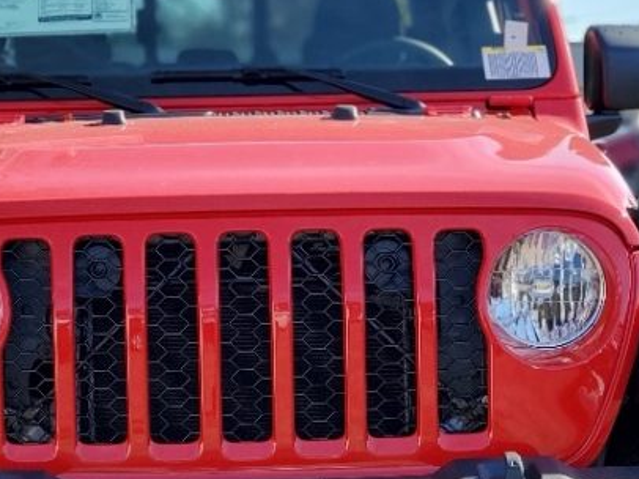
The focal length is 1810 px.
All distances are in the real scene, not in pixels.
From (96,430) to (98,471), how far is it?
0.07 meters

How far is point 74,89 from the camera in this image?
433 centimetres

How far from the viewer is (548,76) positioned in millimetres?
4542

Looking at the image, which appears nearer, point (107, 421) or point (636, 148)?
point (107, 421)

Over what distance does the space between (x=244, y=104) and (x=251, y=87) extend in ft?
0.18

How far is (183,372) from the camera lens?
10.8 feet

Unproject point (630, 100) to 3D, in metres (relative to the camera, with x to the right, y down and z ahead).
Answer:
(0.78, -0.35, 4.63)

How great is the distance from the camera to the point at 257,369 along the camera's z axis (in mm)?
3285

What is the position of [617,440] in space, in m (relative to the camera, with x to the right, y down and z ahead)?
(0.60, 0.41, 3.67)

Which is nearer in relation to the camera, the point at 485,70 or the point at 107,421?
the point at 107,421

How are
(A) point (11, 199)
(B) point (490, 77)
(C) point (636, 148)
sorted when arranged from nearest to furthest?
(A) point (11, 199) → (B) point (490, 77) → (C) point (636, 148)

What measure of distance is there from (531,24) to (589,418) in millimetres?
1545

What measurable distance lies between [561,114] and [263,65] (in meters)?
0.75

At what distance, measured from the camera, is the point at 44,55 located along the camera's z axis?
4438 mm

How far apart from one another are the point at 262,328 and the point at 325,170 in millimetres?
322

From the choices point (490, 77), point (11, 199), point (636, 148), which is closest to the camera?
point (11, 199)

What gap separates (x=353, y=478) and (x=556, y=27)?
1.82 metres

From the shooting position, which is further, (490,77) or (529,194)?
(490,77)

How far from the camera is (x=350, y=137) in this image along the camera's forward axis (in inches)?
145

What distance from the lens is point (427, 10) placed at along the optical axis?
15.2ft

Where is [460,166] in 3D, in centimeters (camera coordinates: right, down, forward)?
(26, -14, 342)

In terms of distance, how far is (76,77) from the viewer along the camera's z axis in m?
4.37

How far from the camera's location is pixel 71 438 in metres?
3.23
